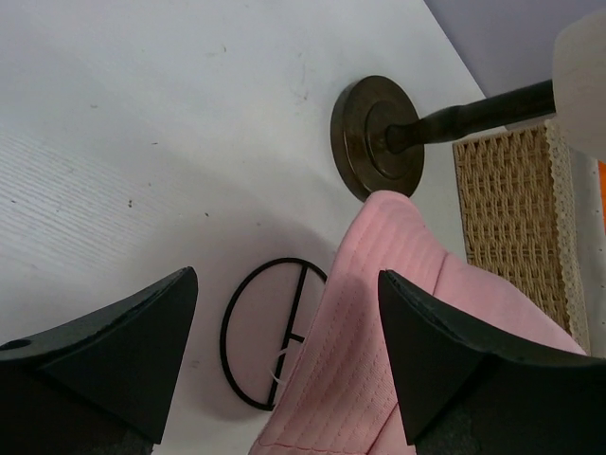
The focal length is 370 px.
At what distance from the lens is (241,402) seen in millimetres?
325

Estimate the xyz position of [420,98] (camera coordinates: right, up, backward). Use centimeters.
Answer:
(17.0, 18.9, -52.4)

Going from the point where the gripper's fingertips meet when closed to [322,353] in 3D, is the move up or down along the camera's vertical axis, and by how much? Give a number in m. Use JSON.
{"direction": "down", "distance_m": 0.033}

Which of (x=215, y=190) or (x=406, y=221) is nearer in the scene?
(x=406, y=221)

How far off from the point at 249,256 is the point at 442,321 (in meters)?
0.259

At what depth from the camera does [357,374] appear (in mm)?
161

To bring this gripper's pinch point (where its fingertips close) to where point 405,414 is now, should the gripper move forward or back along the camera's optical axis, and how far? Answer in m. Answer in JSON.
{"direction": "back", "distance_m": 0.038}

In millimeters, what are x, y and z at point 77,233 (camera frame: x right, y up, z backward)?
(-151, -1, -249)

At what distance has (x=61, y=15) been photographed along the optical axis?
247 mm

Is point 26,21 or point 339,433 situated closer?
point 339,433

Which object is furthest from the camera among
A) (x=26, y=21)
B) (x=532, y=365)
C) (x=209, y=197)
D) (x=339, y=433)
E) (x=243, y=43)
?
(x=243, y=43)

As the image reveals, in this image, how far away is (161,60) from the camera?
0.290 metres

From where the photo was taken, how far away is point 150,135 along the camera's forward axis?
0.283 metres

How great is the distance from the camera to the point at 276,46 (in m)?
0.363

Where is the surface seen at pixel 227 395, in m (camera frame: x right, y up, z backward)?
(-0.063, -0.140, -0.316)

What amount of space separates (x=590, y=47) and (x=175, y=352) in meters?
0.322

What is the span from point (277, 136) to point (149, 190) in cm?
13.7

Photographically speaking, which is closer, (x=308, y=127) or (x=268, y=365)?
(x=268, y=365)

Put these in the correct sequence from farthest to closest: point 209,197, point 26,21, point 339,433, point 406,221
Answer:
point 209,197 → point 26,21 → point 406,221 → point 339,433

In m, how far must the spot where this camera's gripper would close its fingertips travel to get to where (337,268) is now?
0.024

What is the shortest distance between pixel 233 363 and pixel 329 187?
0.666 ft

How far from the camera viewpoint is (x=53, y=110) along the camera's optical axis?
0.797 ft

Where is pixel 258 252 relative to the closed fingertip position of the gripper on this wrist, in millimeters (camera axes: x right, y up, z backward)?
(-34, -2, -193)

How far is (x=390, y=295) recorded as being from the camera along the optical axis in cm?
12.9

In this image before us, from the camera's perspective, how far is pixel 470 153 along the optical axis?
559mm

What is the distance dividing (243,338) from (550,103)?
1.060ft

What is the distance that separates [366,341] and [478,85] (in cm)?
63.2
